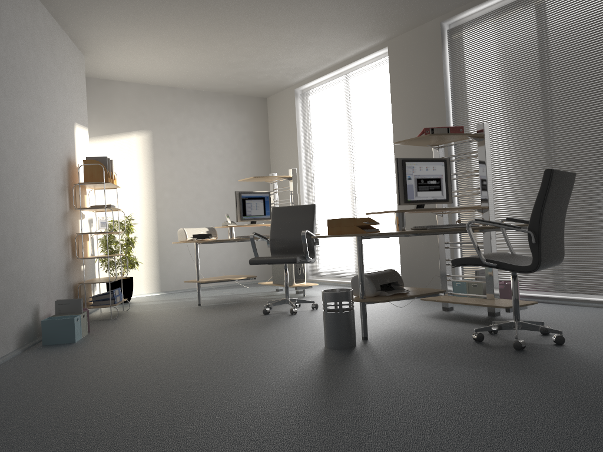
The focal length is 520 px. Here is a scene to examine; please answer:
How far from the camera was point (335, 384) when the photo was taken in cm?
260

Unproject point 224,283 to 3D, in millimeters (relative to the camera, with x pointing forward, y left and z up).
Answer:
(7974, 1182, -877)

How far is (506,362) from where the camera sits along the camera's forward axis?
2.82m

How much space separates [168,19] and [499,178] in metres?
3.68

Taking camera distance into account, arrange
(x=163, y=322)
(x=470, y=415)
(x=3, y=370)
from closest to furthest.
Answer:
(x=470, y=415) < (x=3, y=370) < (x=163, y=322)

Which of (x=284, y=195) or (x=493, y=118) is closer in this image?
(x=493, y=118)

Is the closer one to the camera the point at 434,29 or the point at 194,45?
the point at 434,29

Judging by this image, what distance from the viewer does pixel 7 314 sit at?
12.1 feet

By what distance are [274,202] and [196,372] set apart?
13.4 ft

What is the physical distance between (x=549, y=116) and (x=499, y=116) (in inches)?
20.6

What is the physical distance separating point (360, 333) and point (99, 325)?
2.53 m

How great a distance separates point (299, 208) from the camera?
5395 mm

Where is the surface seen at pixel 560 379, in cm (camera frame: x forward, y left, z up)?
(247, -122, -73)

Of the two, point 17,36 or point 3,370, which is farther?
point 17,36

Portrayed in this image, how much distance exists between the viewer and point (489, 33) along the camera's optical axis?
5192 mm

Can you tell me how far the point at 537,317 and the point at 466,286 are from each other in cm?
101

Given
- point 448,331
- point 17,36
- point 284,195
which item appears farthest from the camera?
point 284,195

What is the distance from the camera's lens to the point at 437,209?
398 cm

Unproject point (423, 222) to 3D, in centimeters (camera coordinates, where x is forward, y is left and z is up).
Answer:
(590, -138, 4)

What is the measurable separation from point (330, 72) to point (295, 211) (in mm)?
2682

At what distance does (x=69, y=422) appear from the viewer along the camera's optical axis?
226 cm

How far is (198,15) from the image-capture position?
5.23 metres

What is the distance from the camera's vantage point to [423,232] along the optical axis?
3.42m
